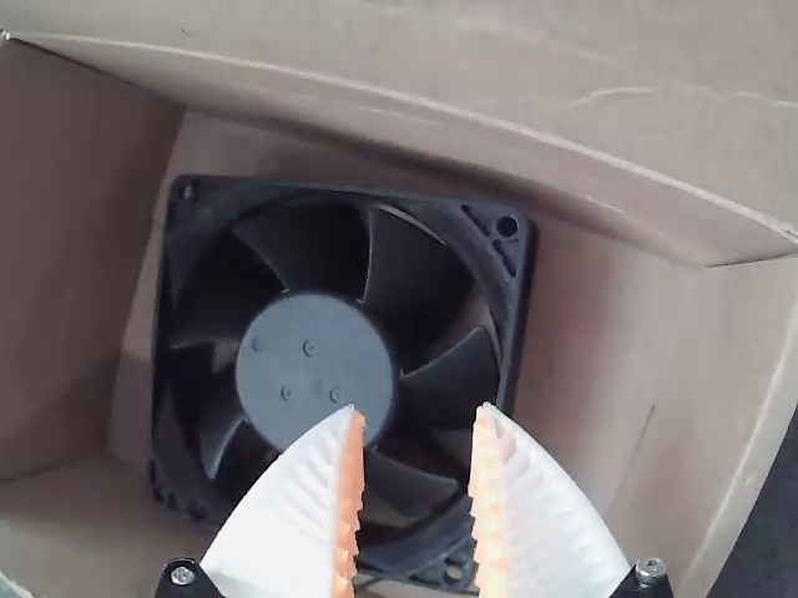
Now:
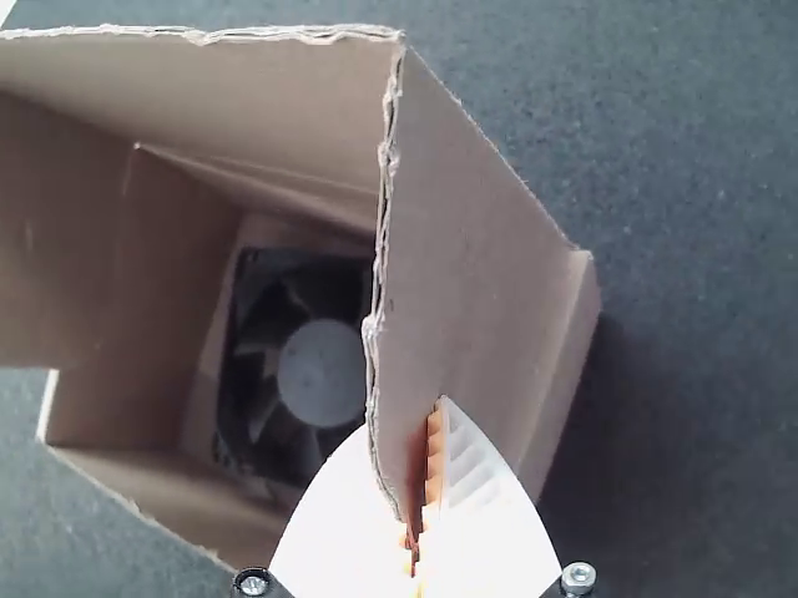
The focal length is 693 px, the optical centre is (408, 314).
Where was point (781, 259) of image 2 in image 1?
out of view
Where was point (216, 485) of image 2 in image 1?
[165, 529]
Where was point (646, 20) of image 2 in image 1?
out of view
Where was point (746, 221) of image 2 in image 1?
out of view
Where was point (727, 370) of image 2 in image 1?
out of view
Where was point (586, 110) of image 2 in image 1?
out of view
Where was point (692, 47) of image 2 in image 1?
out of view
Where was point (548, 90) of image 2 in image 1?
out of view
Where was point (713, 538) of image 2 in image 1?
out of view
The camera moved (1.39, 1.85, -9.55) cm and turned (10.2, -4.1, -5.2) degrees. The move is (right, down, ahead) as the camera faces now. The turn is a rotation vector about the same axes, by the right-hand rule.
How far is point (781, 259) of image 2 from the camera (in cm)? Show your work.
Match in image 1: out of view, so can't triangulate
Depth by eye ≈ 23.8 cm
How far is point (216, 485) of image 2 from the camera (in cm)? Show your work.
Match in image 1: (165, 529)
Lens distortion: too large to triangulate
Depth by eye ≈ 27.3 cm
